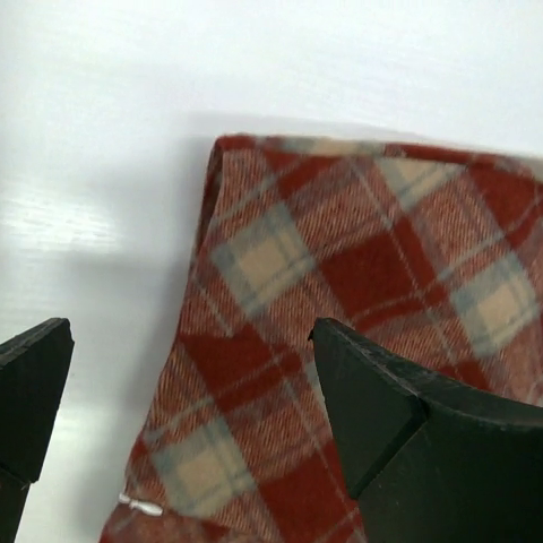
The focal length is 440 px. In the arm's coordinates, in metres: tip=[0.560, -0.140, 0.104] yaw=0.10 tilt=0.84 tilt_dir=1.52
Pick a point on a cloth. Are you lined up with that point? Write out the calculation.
Cloth: pixel (430, 248)
Spot straight below the gripper: (173, 301)
Error right in the picture ≈ 0.133 m
Error up in the picture ≈ 0.025 m
Picture right, in the arm's axes = (cos(yaw), sin(yaw)) = (cos(0.10), sin(0.10)) = (0.995, 0.100)
Picture up, in the arm's axes = (-sin(yaw), cos(yaw)) = (-0.100, 0.995)
Move = error right × picture right + error up × picture up = 0.133 × (0.995, 0.100) + 0.025 × (-0.100, 0.995) = (0.130, 0.038) m
Goal = tip + move = (0.560, -0.140) + (0.130, 0.038) = (0.690, -0.102) m
Length of the move = √(0.130² + 0.038²) = 0.135 m
Lined up (within 0.02 m)? 0.135 ≥ 0.02, so no
